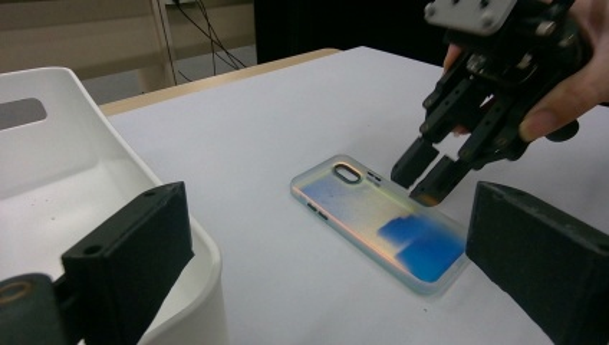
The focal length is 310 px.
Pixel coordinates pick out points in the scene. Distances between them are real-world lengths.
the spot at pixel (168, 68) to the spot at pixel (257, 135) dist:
57.1 inches
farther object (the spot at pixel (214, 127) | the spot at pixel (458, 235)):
the spot at pixel (214, 127)
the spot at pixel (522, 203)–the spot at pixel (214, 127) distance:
13.5 inches
